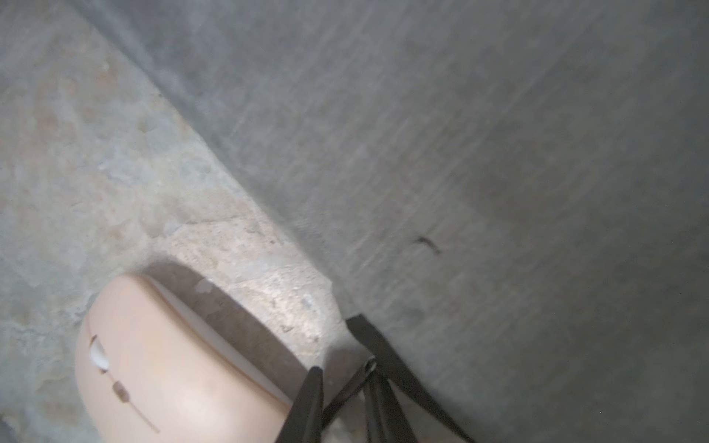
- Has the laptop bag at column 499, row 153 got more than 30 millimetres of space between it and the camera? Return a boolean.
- True
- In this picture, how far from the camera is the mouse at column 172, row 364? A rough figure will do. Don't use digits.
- Eighty-six millimetres.
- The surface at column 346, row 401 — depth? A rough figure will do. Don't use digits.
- Seventy-one millimetres.
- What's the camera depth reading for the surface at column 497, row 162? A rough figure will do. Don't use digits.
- Sixty-eight millimetres.
